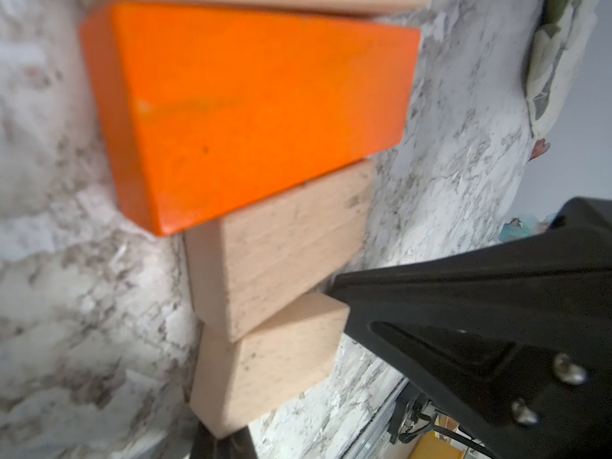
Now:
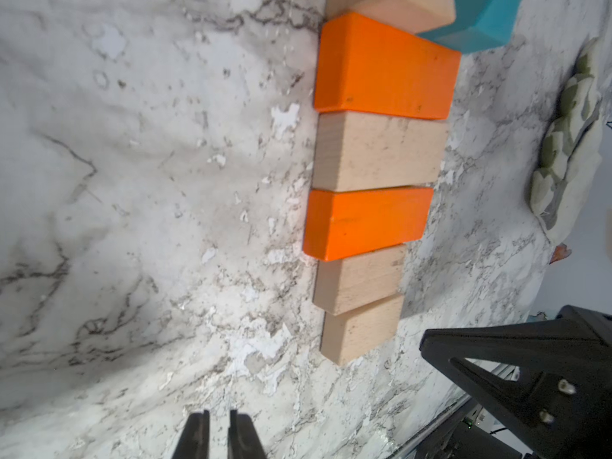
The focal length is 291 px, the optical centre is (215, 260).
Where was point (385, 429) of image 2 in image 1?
[360, 404]
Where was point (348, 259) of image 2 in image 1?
[236, 217]
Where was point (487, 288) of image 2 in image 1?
[472, 204]
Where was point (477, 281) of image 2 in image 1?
[463, 198]
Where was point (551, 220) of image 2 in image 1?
[543, 106]
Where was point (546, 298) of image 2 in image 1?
[519, 201]
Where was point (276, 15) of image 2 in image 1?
out of view
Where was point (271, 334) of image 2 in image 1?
[98, 404]
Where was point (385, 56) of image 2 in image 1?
out of view
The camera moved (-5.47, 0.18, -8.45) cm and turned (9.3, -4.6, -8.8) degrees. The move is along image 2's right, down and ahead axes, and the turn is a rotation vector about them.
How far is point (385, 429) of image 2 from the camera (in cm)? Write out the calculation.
In image 1: (360, 404)
Lens distortion: small, but non-square pixels can throw off triangulation
Estimated depth ≈ 27.5 cm
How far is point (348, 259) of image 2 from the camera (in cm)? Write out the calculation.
In image 1: (236, 217)
Lens distortion: small
With the camera's turn undone = (236, 217) rotated by (-9.3, 4.6, 8.8) degrees = (262, 270)
Parallax in x = 262 - 348 = -86 px
Pixels from centre = 262 - 215 = 47 px
Depth = (focal length * move right - pixels from centre * move ahead) / parallax = (291 * (-5.47) - 47 * (-8.45)) / (-86) = (-1591.77 - (-397.15)) / (-86) = -1194.62 / (-86) = 13.9 cm
